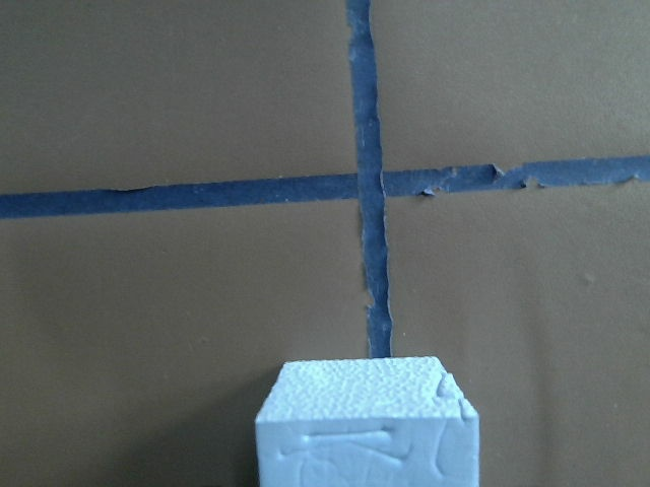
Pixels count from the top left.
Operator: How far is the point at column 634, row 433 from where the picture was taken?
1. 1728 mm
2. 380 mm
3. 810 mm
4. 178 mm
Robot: 4
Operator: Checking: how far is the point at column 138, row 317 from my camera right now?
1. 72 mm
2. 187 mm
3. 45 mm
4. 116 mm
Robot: 2
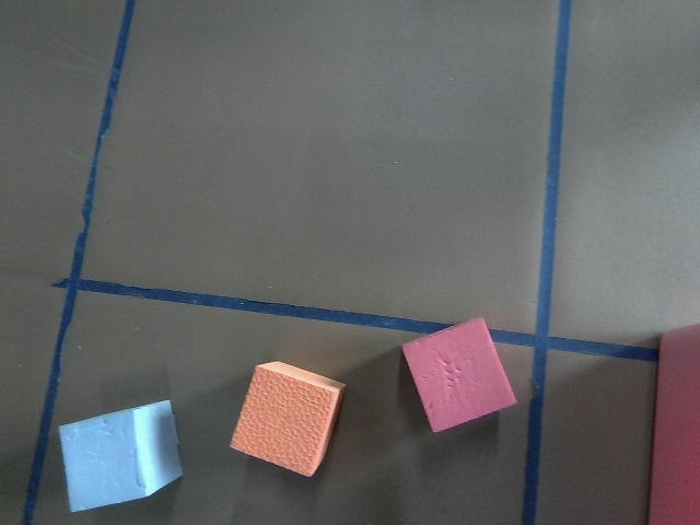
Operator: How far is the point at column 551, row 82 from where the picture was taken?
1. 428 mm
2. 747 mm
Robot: 1
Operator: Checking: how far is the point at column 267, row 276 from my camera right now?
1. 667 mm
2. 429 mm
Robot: 2
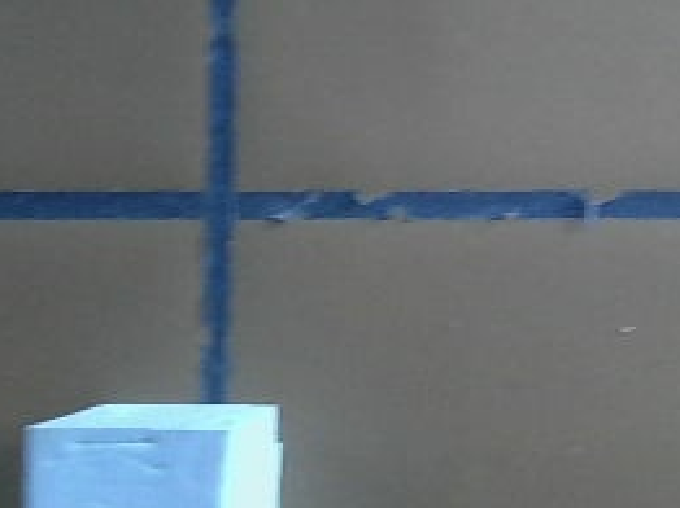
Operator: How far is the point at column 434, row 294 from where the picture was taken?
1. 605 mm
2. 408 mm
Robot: 2
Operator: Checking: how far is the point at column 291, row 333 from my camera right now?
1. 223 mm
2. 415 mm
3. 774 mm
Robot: 2
